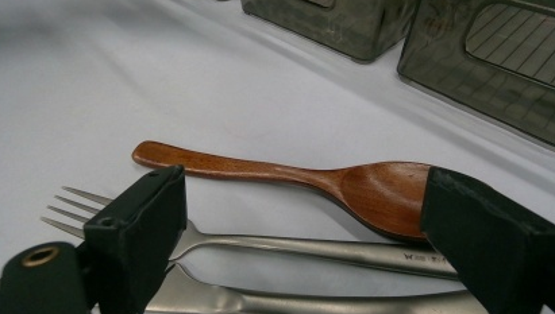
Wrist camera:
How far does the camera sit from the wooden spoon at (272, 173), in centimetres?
14.8 centimetres
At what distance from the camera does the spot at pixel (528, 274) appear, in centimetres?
5.9 centimetres
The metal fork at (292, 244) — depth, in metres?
0.129 metres
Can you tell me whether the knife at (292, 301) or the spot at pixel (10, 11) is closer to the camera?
The knife at (292, 301)
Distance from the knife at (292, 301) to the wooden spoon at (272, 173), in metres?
0.060 metres
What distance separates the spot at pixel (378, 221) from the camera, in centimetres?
12.8 centimetres
